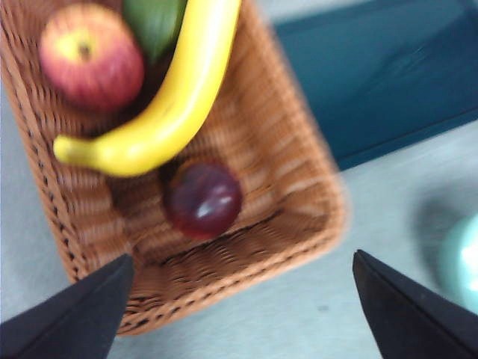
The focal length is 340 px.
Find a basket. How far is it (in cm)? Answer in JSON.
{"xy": [299, 171], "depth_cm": 27.1}
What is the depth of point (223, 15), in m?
0.26
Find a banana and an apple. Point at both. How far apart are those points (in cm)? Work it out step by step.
Banana: pixel (168, 104), depth ≈ 25.9 cm
Apple: pixel (90, 56), depth ≈ 23.4 cm
Gap across the image ≈ 5.4 cm
Depth gap = 25.9 - 23.4 = 2.5 cm
Distance = √(gap across the image² + depth gap²) = √(5.4² + 2.5²) = 6.0 cm
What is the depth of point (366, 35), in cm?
34.8
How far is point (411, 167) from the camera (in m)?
0.33
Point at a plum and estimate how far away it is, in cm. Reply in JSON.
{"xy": [202, 200], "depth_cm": 22.8}
